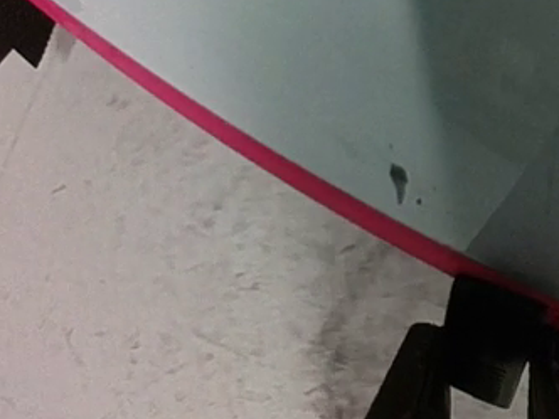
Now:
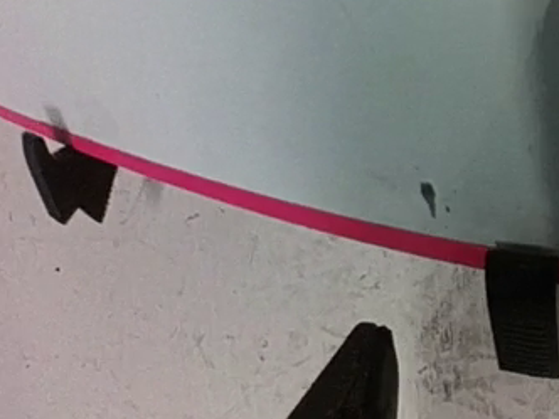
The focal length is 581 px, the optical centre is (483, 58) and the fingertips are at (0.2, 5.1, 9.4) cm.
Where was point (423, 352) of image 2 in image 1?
[311, 371]
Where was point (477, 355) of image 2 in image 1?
[372, 379]
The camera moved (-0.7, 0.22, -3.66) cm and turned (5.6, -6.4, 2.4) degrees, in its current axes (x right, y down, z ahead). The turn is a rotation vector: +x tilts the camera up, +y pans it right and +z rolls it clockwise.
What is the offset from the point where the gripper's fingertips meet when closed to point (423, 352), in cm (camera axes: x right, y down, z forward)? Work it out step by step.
In image 1: (311, 371)
Lens distortion: too large to triangulate
Estimated depth ≈ 15.2 cm
Right of the camera ≈ -1.7 cm
Down from the camera ≈ 8.5 cm
From the fingertips = (right, down, depth) - fingertips = (-1.7, 8.5, 15.2) - (0.2, 5.1, 9.4) = (-1.9, 3.4, 5.8) cm
Is that point where the fingertips would close? no
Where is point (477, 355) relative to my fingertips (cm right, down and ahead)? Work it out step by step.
In image 1: (372, 379)
Lens distortion: large, but it has little effect on this depth
With the camera's turn undone = (372, 379) rotated by (-5.6, 6.4, -2.4) degrees = (449, 456)
Shift in y = 456 - 355 = 101 px
Pixels from centre = 456 - 58 = 398 px
Depth = (focal length × move down - pixels from centre × move ahead) / shift = (581 × 0.22 - 398 × (-3.66)) / 101 = (127.82 - (-1456.68)) / 101 = 1584.5 / 101 = 15.7 cm
Right of the camera ≈ -0.2 cm
Down from the camera ≈ 8.8 cm
From the fingertips = (right, down, depth) - fingertips = (-0.2, 8.8, 15.7) - (0.2, 5.1, 9.4) = (-0.4, 3.7, 6.3) cm
Is that point where the fingertips would close? no
